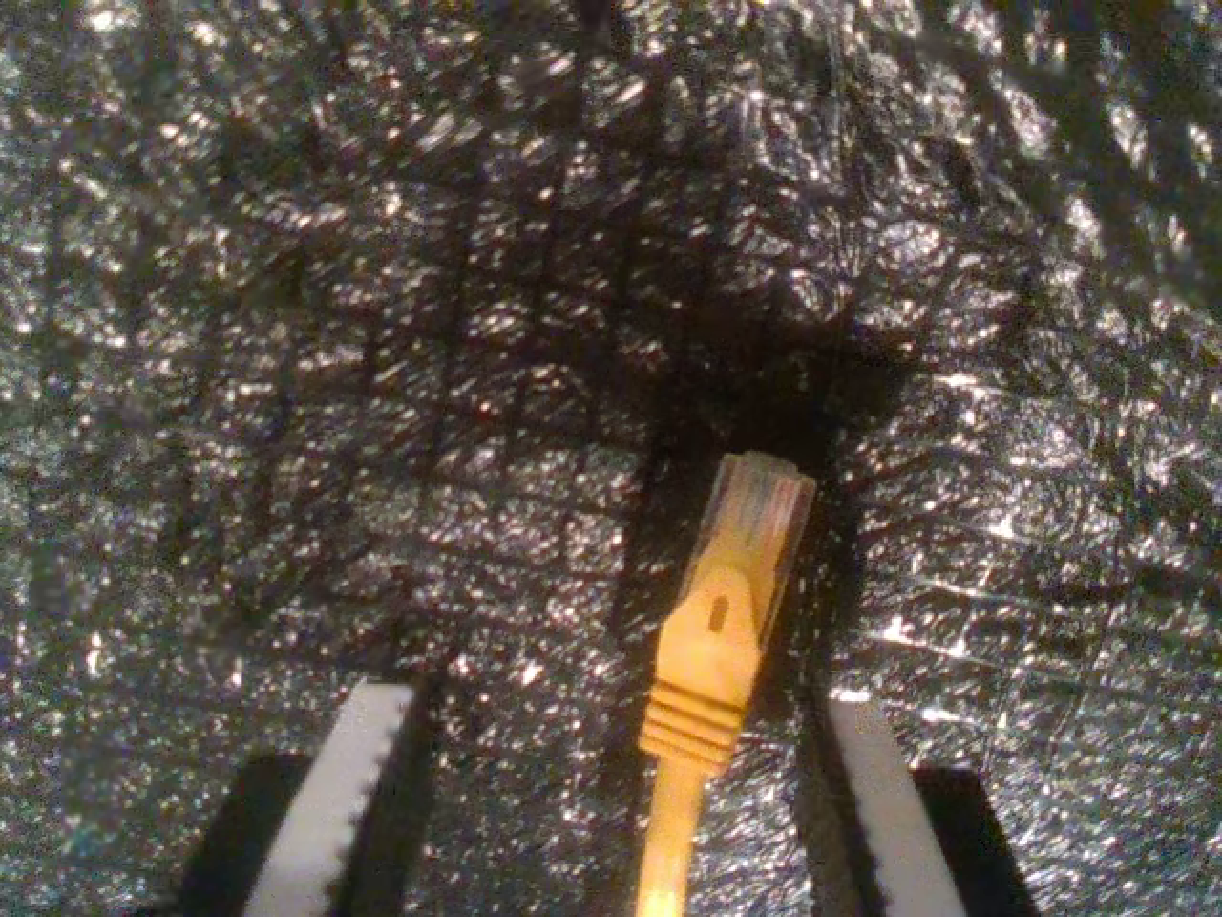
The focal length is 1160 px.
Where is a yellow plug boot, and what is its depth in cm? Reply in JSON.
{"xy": [715, 639], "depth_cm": 13.1}
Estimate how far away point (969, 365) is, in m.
0.137
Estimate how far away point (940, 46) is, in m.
0.124
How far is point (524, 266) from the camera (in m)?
0.132
